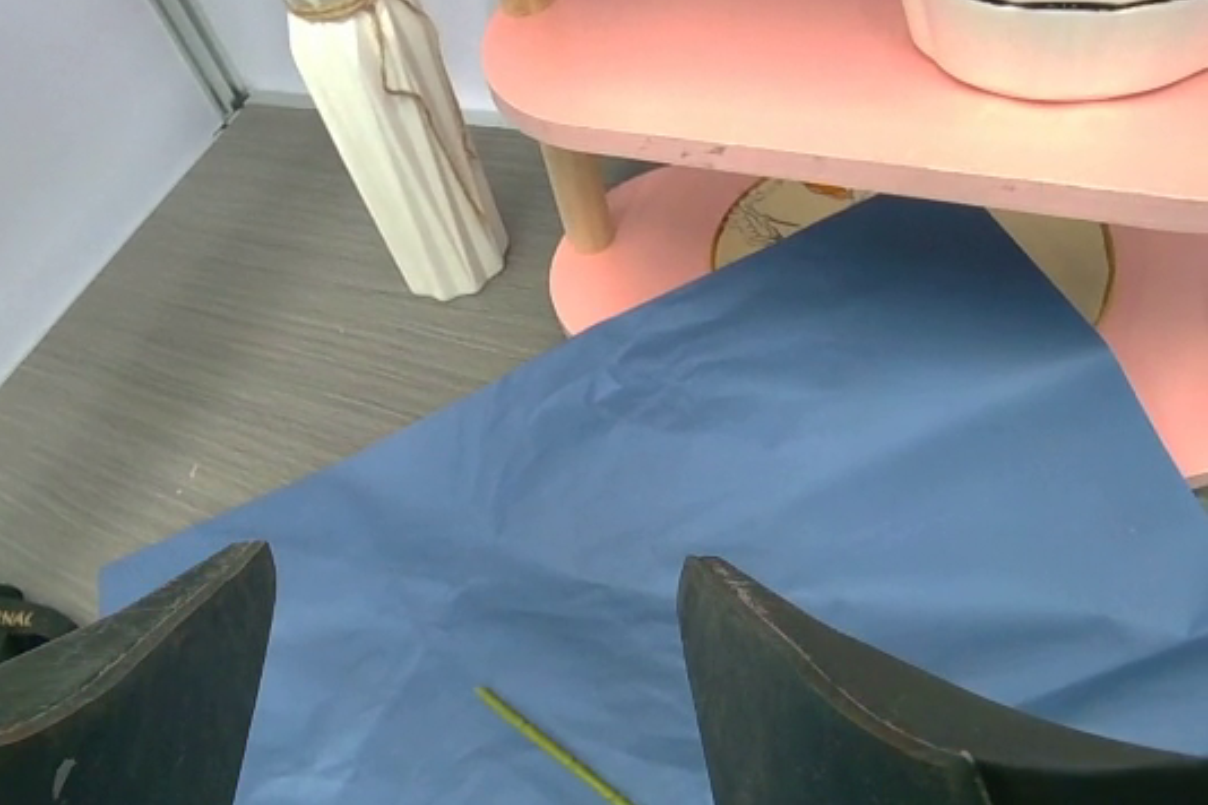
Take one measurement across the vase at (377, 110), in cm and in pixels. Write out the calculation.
Physical span: about 7.5 cm
Edge pixels: (331, 133), (447, 77)
Span in the image = sqrt((447 - 331)^2 + (133 - 77)^2) = 129 px
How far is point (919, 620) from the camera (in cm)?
41.3
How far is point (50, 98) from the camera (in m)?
0.76
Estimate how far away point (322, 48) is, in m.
0.48
